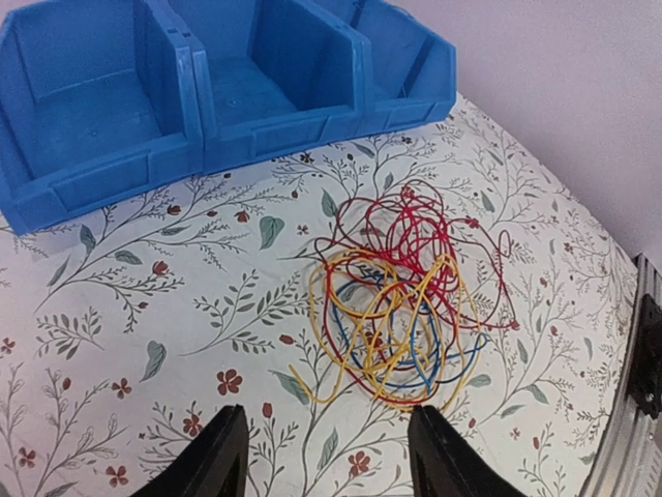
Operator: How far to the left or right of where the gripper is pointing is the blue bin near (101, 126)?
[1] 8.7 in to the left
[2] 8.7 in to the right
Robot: 1
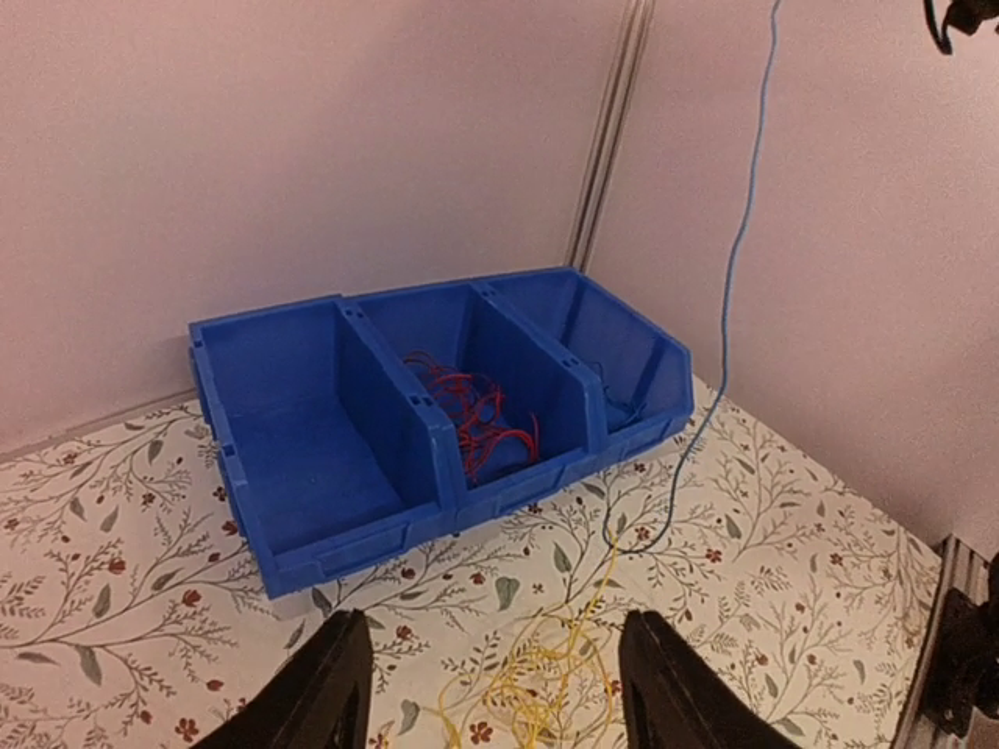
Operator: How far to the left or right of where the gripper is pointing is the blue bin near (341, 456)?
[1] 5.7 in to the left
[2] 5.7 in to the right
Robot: 1
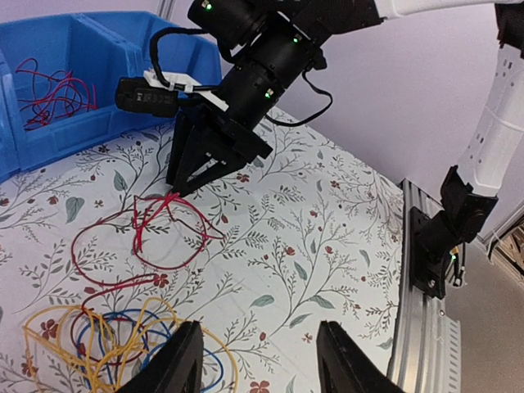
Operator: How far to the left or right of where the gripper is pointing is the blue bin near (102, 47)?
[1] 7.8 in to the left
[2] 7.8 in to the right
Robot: 1
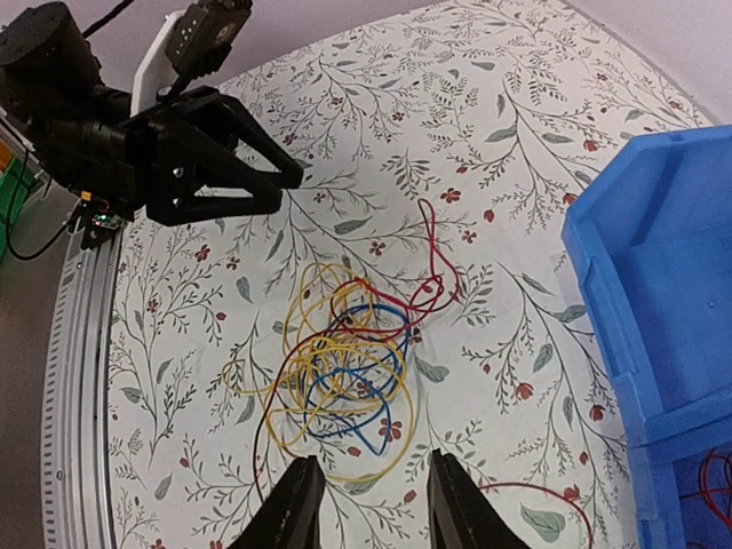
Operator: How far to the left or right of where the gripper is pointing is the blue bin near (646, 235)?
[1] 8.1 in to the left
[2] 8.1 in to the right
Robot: 2
